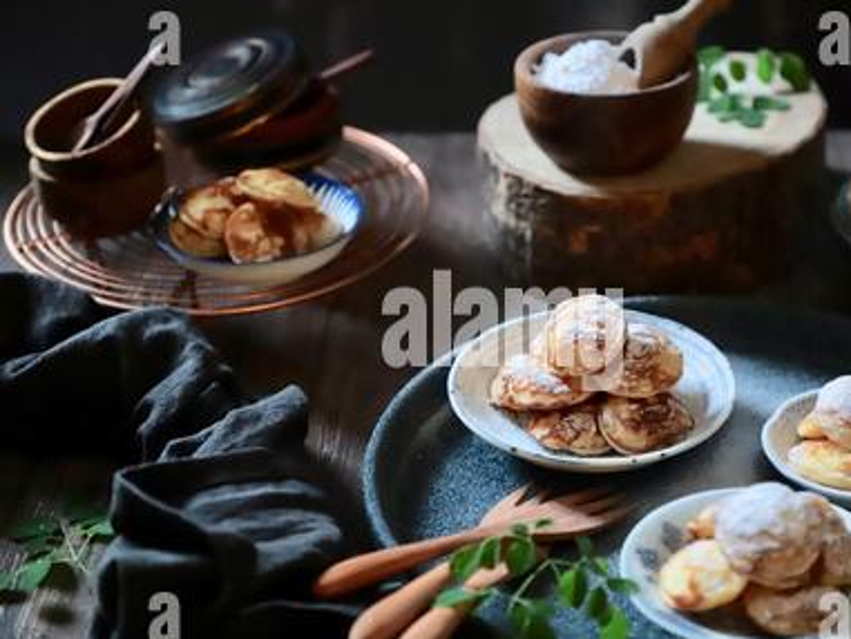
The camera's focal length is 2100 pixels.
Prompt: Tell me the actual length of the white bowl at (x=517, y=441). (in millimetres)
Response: 146 millimetres

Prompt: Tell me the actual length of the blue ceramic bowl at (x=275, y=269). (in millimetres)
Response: 109 millimetres

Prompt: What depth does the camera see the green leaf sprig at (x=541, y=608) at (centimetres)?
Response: 91.7 centimetres

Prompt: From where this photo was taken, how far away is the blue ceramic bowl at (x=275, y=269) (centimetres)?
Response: 115.1 centimetres

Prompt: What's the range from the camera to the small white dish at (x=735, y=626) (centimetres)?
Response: 92.7 centimetres

